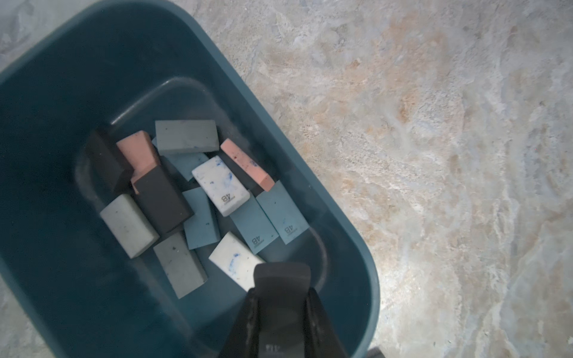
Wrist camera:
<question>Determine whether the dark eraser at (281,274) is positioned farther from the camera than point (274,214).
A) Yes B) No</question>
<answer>B</answer>
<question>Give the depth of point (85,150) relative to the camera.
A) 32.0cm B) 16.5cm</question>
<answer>B</answer>
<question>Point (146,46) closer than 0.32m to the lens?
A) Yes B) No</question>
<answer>A</answer>
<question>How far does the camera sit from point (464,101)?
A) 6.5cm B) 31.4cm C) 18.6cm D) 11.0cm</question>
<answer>C</answer>
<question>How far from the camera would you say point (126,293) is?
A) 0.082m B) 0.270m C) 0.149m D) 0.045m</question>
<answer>C</answer>
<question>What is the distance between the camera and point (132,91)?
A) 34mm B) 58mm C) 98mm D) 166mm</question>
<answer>D</answer>
